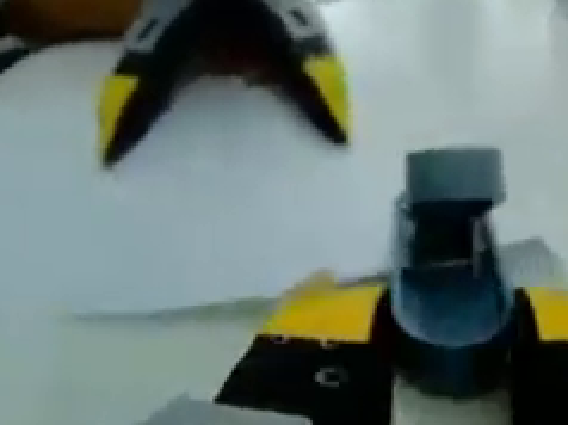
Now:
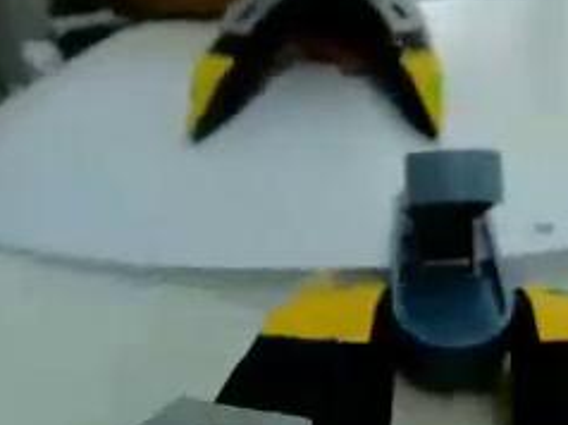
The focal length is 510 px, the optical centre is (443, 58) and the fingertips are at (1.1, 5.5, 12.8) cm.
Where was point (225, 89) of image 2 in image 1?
[132, 110]
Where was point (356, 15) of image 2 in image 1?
[257, 24]
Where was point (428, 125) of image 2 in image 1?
[336, 131]
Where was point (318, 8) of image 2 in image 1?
[218, 20]
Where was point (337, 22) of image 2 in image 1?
[238, 33]
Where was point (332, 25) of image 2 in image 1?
[234, 36]
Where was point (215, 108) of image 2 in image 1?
[124, 131]
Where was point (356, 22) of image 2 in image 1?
[257, 32]
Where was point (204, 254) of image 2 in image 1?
[127, 285]
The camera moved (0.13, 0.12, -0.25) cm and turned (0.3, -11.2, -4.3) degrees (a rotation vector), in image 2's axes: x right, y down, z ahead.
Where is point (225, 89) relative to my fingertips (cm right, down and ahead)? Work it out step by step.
Match in image 1: (132, 110)
Lens distortion: too large to triangulate
Estimated depth ≈ 24.1 cm
Right of the camera ≈ -11.1 cm
Down from the camera ≈ 1.6 cm
From the fingertips = (right, down, depth) - fingertips = (-11.1, 1.6, 24.1) - (1.1, 5.5, 12.8) = (-12.2, -3.9, 11.3) cm
Would closing now pinch that exact spot? no
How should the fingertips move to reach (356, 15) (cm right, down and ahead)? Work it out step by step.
Match in image 1: (257, 24)
Lens distortion: too large to triangulate
Estimated depth ≈ 30.8 cm
Right of the camera = (x - centre x) × depth / focal length = (356 - 443) × 30.8 / 510 = -5.3 cm
Down from the camera = (y - centre y) × depth / focal length = (15 - 58) × 30.8 / 510 = -2.6 cm
From the fingertips = (right, down, depth) - fingertips = (-5.3, -2.6, 30.8) - (1.1, 5.5, 12.8) = (-6.4, -8.1, 18.0) cm
Would closing now pinch that exact spot? no
